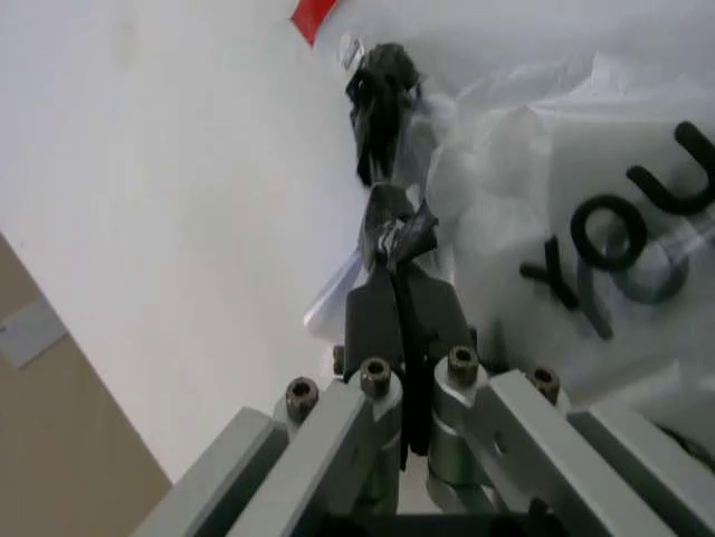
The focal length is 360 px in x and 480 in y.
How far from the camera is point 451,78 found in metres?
0.25

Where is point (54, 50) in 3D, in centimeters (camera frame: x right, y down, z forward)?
(-38.0, -20.7, 45.0)

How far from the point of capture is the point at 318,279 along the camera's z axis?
0.37 m

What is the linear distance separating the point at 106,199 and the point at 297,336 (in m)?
0.33

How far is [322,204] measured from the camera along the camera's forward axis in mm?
338

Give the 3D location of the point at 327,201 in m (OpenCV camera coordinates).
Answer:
(-0.025, -0.048, 0.335)

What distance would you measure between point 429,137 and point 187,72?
277 millimetres

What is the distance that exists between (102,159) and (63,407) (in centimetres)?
159.7

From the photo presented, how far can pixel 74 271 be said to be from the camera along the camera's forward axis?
0.62 metres

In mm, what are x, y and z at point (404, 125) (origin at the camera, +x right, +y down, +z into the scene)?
(30, -66, 222)

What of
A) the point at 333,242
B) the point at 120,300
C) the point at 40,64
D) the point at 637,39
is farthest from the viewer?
the point at 120,300

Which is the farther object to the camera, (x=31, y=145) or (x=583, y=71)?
(x=31, y=145)

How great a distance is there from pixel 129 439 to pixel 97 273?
1454 millimetres

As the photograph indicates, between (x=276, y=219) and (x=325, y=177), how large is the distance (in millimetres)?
75

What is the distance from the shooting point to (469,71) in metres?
0.24

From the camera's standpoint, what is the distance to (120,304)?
0.59m

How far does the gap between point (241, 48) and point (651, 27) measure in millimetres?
299

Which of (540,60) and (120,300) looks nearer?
(540,60)

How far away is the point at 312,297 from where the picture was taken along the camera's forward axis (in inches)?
15.12

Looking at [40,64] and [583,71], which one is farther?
[40,64]

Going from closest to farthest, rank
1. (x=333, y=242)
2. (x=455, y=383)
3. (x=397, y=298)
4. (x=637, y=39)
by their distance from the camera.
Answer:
(x=455, y=383) → (x=397, y=298) → (x=637, y=39) → (x=333, y=242)

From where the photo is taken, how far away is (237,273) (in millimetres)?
430

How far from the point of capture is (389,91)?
0.22 meters
